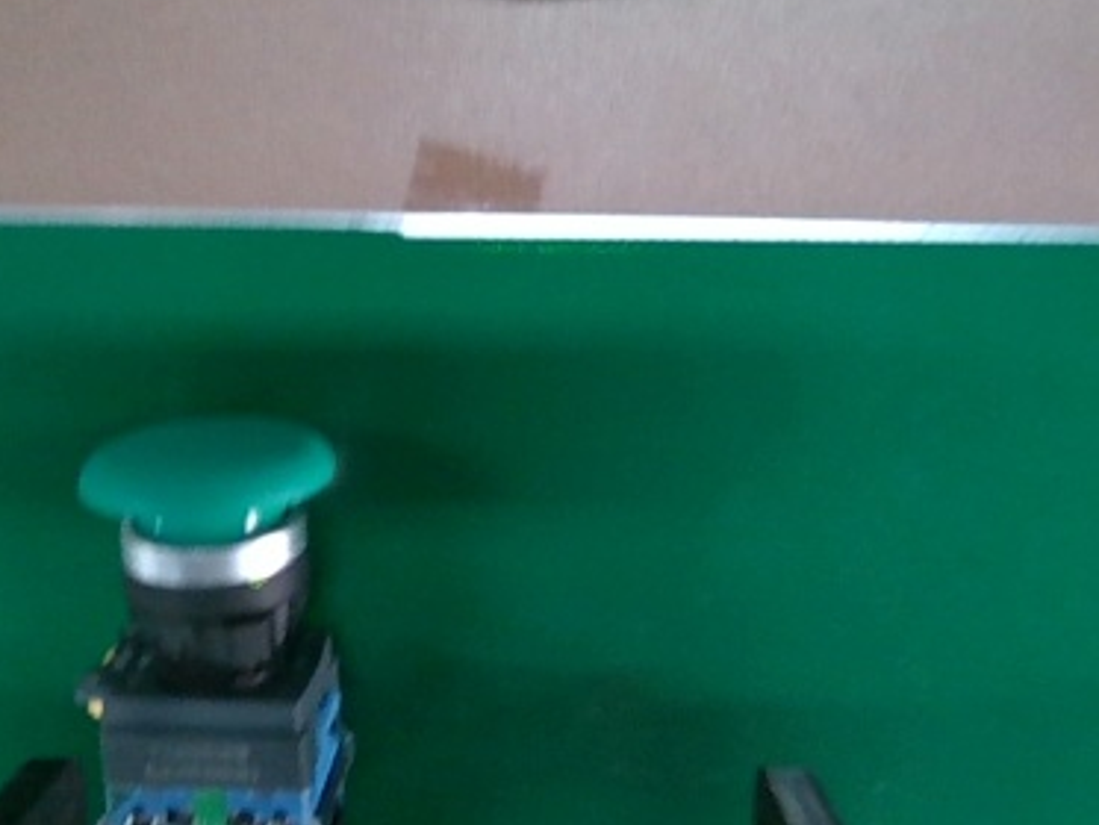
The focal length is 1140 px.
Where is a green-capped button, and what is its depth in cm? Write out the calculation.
Location: (207, 478)
Edge pixels: (81, 480), (331, 480)
Size in the image = 331 - 81 = 250 px
Physical size ~ 3.9 cm
Depth = focal length * physical size / size in the image = 1140 * 3.9 / 250 = 17.8 cm
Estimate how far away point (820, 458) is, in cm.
18.9
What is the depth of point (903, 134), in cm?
25.0
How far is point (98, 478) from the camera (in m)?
0.179
